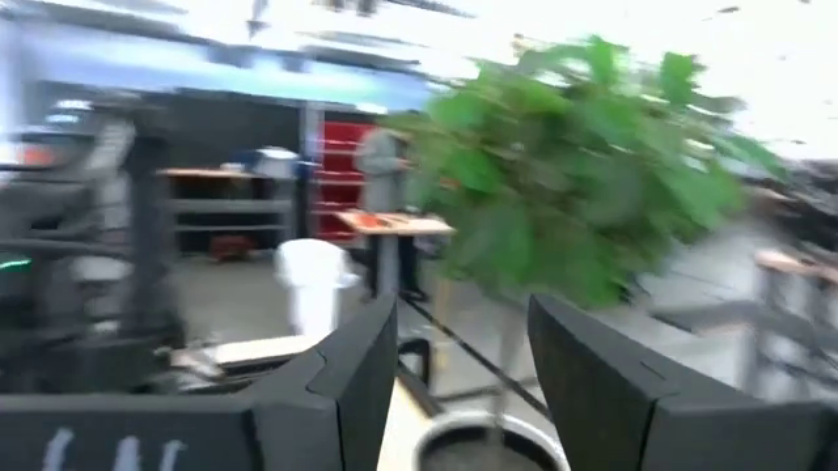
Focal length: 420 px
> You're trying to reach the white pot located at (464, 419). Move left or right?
right
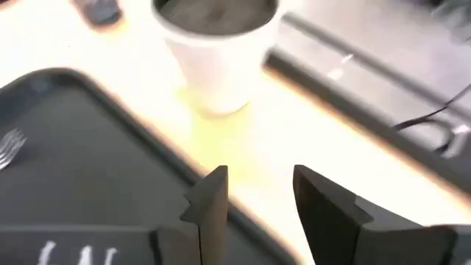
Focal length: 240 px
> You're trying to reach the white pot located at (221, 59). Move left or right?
left
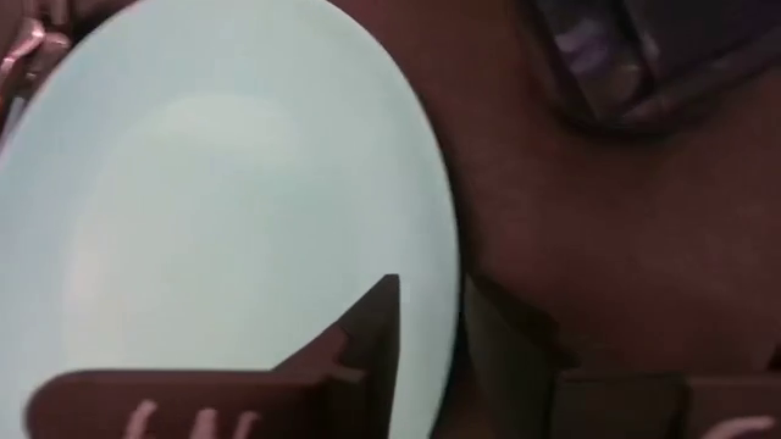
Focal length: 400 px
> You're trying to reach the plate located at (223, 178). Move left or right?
left
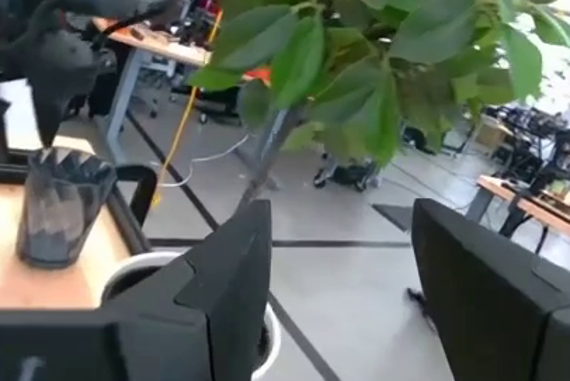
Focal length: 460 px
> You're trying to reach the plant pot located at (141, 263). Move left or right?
left
